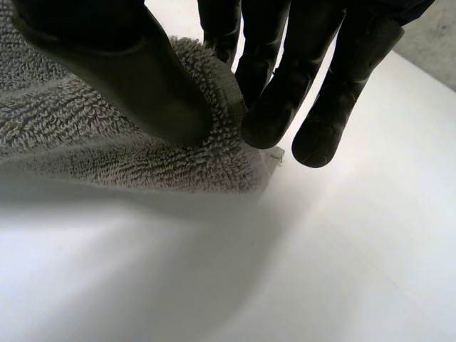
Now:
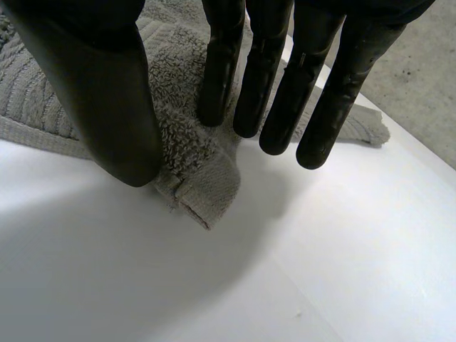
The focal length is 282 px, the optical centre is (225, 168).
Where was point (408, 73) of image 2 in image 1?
[443, 27]
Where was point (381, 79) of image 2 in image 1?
[415, 36]
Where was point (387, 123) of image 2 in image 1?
[421, 80]
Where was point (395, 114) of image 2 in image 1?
[430, 69]
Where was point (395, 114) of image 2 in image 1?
[431, 69]
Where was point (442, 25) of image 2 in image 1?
out of view
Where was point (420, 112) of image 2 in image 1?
out of view
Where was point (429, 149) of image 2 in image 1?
out of view
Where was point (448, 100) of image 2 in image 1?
out of view
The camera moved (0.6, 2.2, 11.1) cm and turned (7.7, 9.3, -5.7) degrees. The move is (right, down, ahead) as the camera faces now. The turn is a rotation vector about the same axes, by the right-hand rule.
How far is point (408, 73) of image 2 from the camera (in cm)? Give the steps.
Match in image 1: (443, 27)
Lens distortion: small
Corrected for the turn = (443, 27) rotated by (-7.7, -9.3, 5.7) degrees = (378, 100)
Disparity in x = 378 - 408 = -30 px
Pixels from centre = 378 - 225 = 153 px
Depth = (focal length × move right - pixels from centre × move ahead) / disparity = (282 × 0.6 - 153 × 11.1) / (-30) = (169.2 - 1698.3) / (-30) = -1529.1 / (-30) = 51.0 cm
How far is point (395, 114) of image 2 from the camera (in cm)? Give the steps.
Match in image 1: (431, 69)
Lens distortion: small
Corrected for the turn = (431, 69) rotated by (-7.7, -9.3, 5.7) degrees = (369, 133)
Disparity in x = 369 - 395 = -26 px
Pixels from centre = 369 - 225 = 144 px
Depth = (focal length × move right - pixels from centre × move ahead) / disparity = (282 × 0.6 - 144 × 11.1) / (-26) = (169.2 - 1598.4) / (-26) = -1429.2 / (-26) = 55.0 cm
